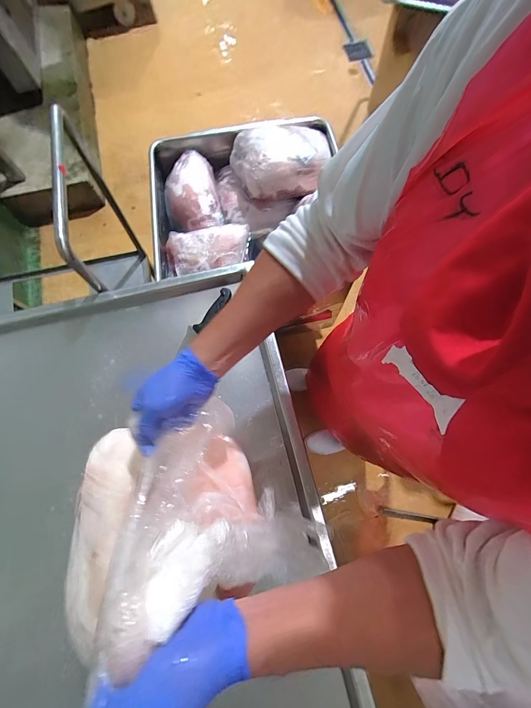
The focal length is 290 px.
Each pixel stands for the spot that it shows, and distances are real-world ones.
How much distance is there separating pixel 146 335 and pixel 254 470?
430 millimetres

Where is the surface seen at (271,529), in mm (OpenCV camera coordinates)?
(9, 269, 446)

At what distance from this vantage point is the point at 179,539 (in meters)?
0.337

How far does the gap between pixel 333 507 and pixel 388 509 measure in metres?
0.245

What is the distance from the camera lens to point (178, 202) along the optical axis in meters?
0.999

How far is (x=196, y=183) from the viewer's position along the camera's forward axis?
1003 millimetres

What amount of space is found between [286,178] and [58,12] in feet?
6.038

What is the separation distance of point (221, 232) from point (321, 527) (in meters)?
0.873

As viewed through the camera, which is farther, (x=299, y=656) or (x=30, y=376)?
(x=30, y=376)

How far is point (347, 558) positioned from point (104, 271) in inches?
61.42

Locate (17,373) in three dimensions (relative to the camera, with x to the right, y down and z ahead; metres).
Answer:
(-0.608, 0.049, 0.716)

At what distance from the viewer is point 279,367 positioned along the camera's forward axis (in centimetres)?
66.2

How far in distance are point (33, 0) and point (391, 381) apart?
2548 millimetres

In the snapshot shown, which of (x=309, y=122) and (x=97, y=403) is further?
(x=309, y=122)

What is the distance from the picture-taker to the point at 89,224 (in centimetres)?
165.7

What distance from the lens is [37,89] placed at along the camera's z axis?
65.77 inches

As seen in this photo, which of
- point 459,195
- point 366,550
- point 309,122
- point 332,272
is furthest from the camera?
point 366,550

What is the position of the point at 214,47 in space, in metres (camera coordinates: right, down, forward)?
(-0.346, -2.060, 1.962)

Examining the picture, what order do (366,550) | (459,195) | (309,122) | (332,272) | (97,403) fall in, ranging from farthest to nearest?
1. (366,550)
2. (309,122)
3. (97,403)
4. (332,272)
5. (459,195)

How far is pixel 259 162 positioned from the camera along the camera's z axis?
95.8cm

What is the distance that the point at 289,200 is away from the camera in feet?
3.459

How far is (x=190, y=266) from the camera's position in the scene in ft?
3.160

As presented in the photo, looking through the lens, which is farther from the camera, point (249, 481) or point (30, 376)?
point (30, 376)
